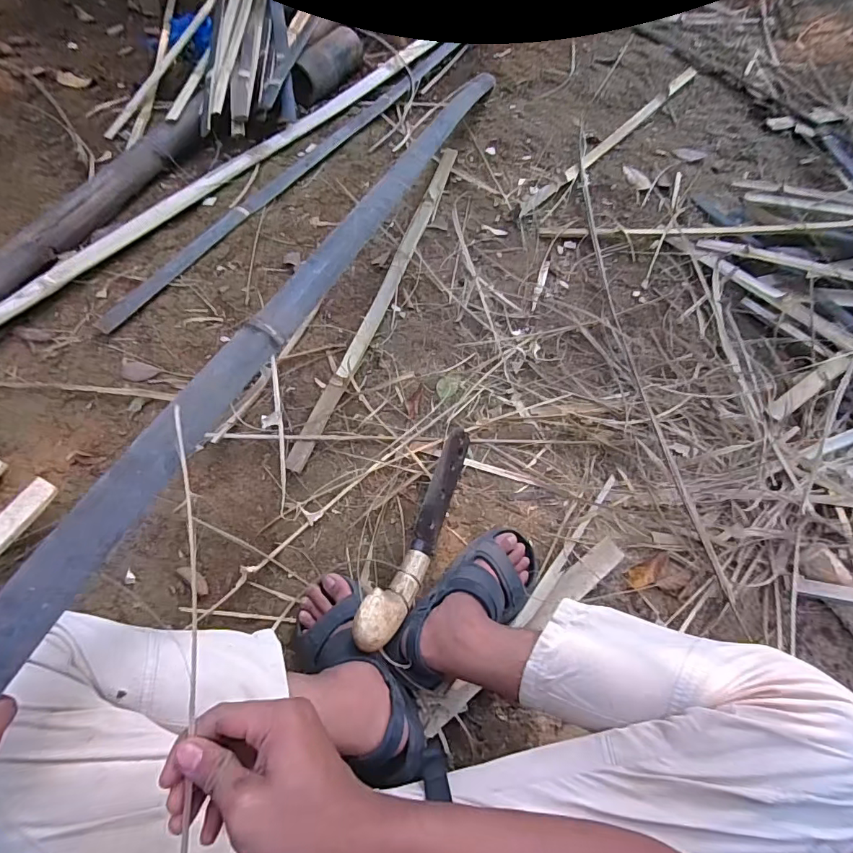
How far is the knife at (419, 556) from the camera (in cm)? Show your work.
Edges: (468, 435), (357, 647)
True size parallel to the image plane: about 35.7 cm
Size in the image = sqrt((468 - 357)^2 + (647 - 435)^2) = 239 px
Focal length: about 470 px
Distance = focal length * true size / size in the image = 470 * 35.7 / 239 = 70.2 cm
